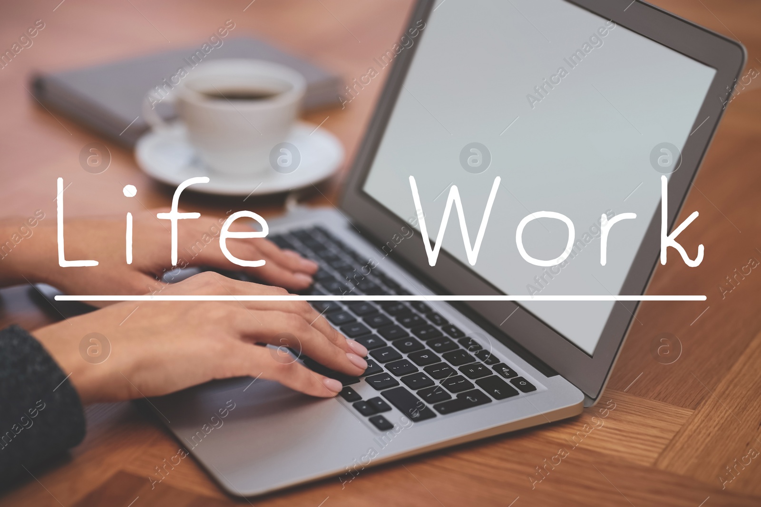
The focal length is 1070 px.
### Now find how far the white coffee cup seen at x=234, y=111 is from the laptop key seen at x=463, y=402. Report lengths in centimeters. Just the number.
30.9

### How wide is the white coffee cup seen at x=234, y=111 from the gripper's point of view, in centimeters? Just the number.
8.7

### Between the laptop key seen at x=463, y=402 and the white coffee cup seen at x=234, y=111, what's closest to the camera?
laptop key

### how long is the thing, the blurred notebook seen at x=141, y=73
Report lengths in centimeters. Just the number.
25.8

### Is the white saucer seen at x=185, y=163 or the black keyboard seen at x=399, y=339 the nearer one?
black keyboard

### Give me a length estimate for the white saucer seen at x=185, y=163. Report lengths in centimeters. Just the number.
15.6

